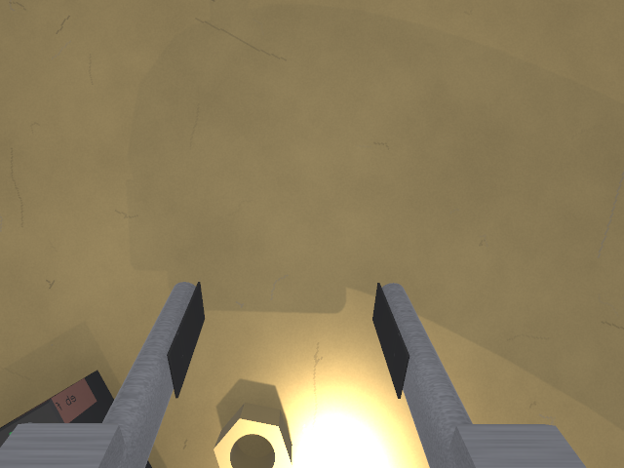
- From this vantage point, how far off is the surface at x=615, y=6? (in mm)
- about 154 millimetres
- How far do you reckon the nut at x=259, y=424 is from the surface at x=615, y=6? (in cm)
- about 22.4 centimetres
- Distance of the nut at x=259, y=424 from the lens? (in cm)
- about 12.7 centimetres
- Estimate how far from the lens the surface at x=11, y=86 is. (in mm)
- about 140 millimetres
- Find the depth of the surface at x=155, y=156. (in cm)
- about 14.2 centimetres
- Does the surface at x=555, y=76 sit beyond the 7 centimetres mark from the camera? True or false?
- true
